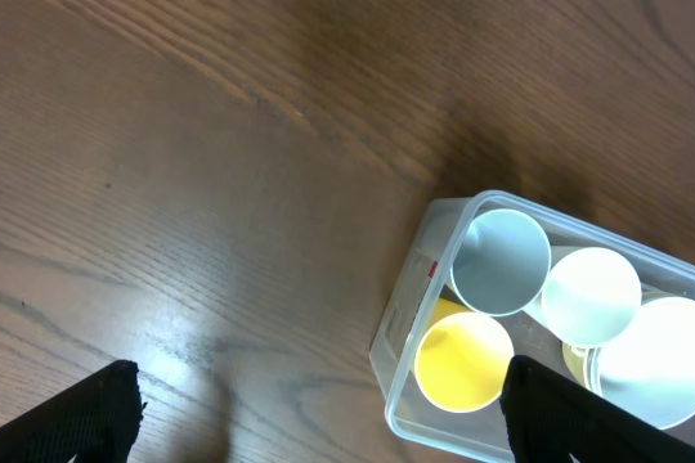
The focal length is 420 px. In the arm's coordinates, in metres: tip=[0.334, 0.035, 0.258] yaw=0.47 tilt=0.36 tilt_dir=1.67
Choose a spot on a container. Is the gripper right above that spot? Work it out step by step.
Container: at (460, 441)
Where the gripper would land: (269, 234)
Gap right in the image ≈ 0.138 m
Gap up in the image ≈ -0.145 m
Image right, in the arm's axes = (cos(yaw), sin(yaw)) = (cos(0.47), sin(0.47)) = (0.892, 0.453)
Image up, in the arm's axes = (-sin(yaw), cos(yaw)) = (-0.453, 0.892)
Move = gap right · image right + gap up · image up = 0.138 · (0.892, 0.453) + (-0.145) · (-0.453, 0.892) = (0.189, -0.067) m
New position = tip + move = (0.334, 0.035) + (0.189, -0.067) = (0.523, -0.032) m
Length of the move = √(0.189² + (-0.067)²) = 0.201 m
Lined up (within 0.02 m)? 0.201 ≥ 0.02, so no
